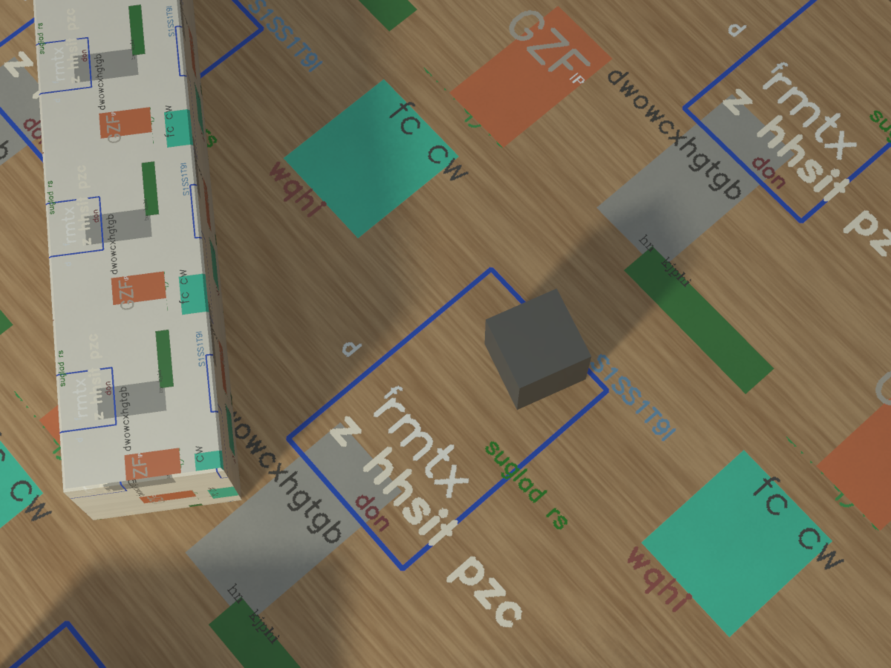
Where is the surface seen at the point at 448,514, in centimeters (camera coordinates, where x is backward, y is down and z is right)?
(-51.1, 5.8, 0.1)

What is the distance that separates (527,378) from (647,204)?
86mm

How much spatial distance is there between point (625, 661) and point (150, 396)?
0.550 ft

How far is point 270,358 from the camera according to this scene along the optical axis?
1.732ft

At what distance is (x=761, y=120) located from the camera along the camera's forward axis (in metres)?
0.553

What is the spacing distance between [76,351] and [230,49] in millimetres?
137

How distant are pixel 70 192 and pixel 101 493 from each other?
0.316 feet

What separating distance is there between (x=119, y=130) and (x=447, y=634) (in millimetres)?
191

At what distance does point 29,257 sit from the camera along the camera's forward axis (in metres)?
0.540

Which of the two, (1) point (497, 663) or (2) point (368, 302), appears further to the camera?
(2) point (368, 302)

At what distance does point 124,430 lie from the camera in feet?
1.566

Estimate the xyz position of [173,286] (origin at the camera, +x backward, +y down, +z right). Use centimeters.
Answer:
(-49.2, -1.5, -8.4)

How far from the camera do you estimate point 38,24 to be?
1.710ft

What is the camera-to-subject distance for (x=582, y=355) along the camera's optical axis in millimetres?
501

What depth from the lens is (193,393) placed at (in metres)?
0.481

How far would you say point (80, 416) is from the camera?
479 millimetres

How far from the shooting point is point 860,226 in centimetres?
54.0

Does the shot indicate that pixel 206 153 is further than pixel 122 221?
Yes

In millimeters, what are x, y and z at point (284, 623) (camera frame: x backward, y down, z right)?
(-500, 91, -50)
